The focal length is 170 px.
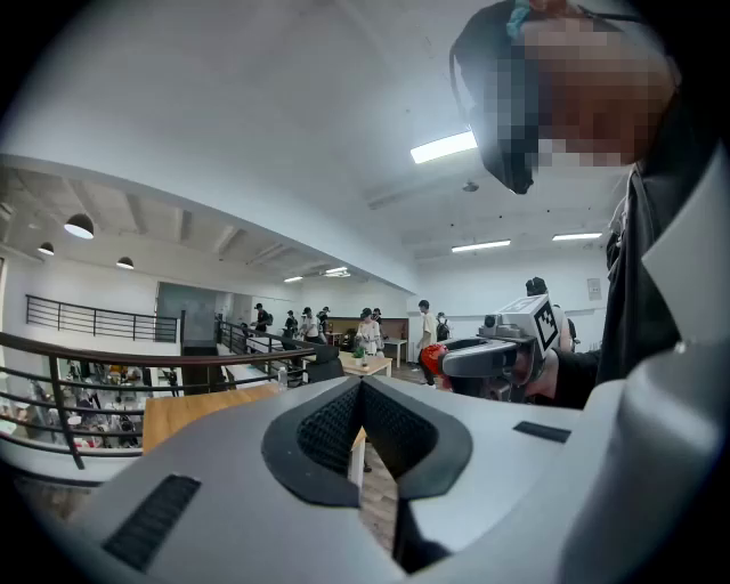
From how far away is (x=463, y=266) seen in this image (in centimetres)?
371.4

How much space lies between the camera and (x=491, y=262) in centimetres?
341.2

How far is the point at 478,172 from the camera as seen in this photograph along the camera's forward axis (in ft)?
5.512

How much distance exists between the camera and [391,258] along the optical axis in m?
2.948

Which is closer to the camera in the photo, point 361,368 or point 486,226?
point 361,368

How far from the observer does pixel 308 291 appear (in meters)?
5.751

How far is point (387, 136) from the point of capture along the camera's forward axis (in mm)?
1438

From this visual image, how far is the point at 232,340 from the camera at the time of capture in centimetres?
363.8

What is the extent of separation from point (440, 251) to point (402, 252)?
112.7 centimetres

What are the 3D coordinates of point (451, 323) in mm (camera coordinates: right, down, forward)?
(1967, 644, 3704)

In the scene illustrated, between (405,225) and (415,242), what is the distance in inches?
26.36

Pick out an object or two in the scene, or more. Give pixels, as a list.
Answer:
- strawberry (431, 363)

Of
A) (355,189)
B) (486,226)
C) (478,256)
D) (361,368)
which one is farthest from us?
(478,256)

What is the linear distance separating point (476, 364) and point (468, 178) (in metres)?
2.623

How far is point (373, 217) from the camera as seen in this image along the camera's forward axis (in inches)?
99.71

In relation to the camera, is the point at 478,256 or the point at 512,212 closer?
the point at 512,212

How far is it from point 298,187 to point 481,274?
3.921 metres

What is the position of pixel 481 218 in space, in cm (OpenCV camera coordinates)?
(205.0, -135.9, 256.0)
